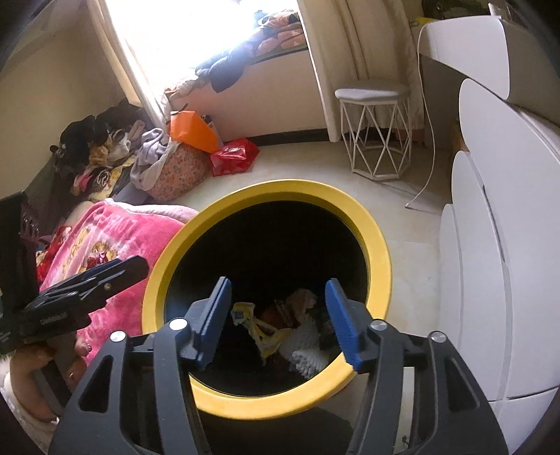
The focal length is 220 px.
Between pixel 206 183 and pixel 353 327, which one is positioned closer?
pixel 353 327

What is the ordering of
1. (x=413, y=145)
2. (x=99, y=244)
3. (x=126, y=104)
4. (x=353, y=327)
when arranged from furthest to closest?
(x=126, y=104), (x=413, y=145), (x=99, y=244), (x=353, y=327)

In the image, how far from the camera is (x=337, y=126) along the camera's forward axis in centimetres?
99.8

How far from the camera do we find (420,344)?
0.064 m

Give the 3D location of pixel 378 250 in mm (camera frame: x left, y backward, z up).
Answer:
(-83, -166, -17)

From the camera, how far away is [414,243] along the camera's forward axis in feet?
2.253

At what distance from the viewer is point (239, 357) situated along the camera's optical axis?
0.308m

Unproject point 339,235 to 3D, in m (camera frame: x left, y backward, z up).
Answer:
(-0.069, -0.240, -0.007)

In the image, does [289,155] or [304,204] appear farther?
[289,155]

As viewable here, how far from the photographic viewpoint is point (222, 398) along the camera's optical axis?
0.123m

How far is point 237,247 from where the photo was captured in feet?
1.060

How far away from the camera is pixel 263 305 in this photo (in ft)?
1.242

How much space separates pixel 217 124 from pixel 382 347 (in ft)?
6.029

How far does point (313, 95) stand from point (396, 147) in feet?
1.934

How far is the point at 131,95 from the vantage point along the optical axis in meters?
1.305

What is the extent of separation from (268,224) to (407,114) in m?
0.919

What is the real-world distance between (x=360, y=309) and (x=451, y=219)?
2.011ft

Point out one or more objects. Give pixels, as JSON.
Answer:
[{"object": "white cabinet", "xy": [508, 280]}]
